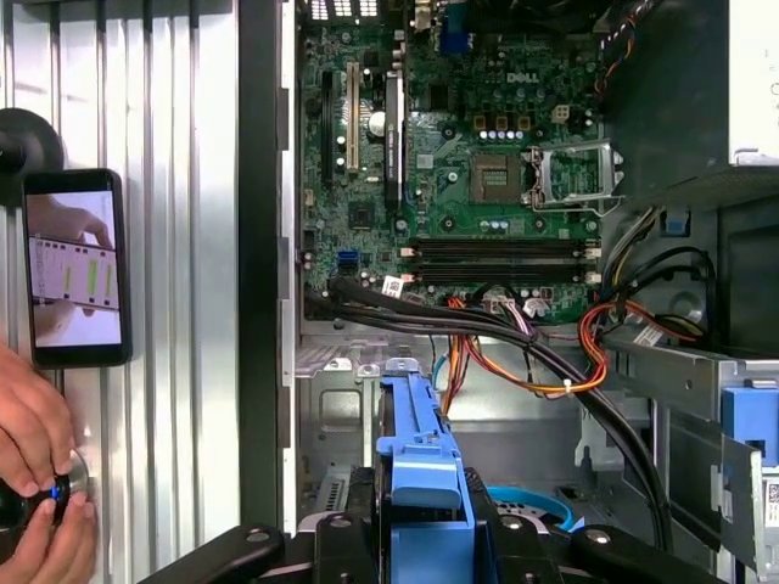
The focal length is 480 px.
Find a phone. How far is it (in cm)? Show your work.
Pixel: (74, 267)
Edge pixels: (71, 169), (82, 366)
Apparent size = √((82 − 71)² + (366 − 169)²) = 197 px
Actual size ≈ 16.6 cm
Depth = focal length × actual size ÷ apparent size = 480 × 16.6 ÷ 197 = 40.4 cm
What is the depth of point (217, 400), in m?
0.413
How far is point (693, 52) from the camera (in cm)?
28.5
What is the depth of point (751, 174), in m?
0.272
